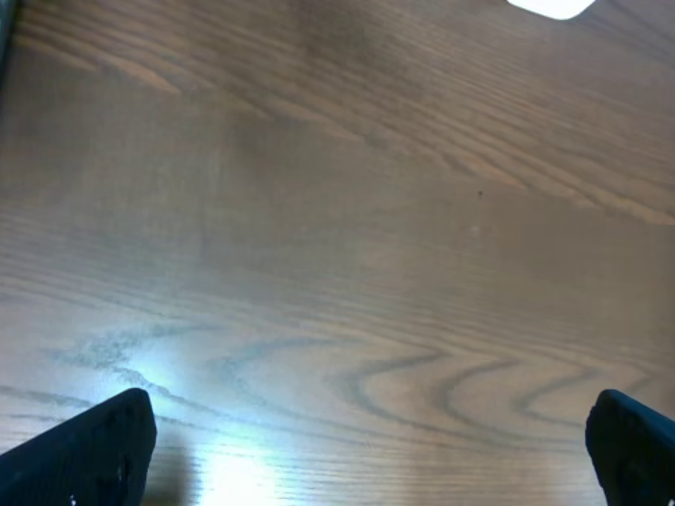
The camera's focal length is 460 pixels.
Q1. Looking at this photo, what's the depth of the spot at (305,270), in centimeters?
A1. 41.2 cm.

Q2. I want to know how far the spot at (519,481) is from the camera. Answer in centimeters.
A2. 47.1 cm.

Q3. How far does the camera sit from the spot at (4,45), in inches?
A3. 13.2 in.

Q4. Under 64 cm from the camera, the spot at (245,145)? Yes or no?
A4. Yes.

